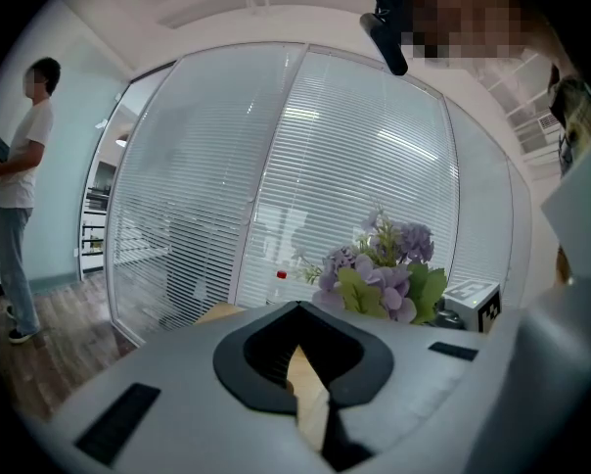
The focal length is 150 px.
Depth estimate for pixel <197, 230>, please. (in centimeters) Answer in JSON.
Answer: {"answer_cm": 58.7}
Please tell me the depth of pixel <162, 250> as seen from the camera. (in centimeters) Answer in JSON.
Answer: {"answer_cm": 59.7}
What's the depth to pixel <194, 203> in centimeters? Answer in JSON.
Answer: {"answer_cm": 58.2}
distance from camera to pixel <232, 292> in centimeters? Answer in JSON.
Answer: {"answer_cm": 58.7}
